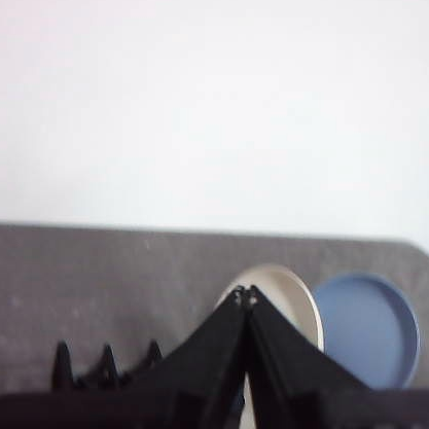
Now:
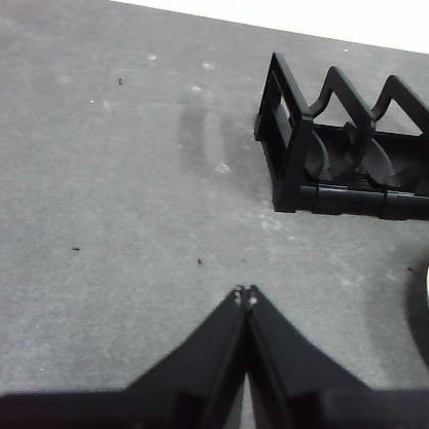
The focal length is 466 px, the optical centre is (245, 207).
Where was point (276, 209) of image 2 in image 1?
out of view
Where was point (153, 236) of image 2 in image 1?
out of view
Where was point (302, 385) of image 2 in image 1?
on the gripper
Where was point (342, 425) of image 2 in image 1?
on the gripper
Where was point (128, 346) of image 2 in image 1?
out of view
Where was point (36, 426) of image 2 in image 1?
on the gripper
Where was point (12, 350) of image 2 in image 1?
out of view
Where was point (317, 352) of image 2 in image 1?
on the gripper
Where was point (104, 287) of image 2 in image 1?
out of view
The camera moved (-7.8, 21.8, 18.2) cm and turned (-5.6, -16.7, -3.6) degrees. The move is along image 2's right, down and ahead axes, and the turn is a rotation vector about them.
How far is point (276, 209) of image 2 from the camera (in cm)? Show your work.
Match in image 1: out of view, so can't triangulate
Depth by eye ≈ 35.2 cm
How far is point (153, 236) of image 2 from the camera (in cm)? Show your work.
Match in image 1: out of view, so can't triangulate
Depth by eye ≈ 30.2 cm
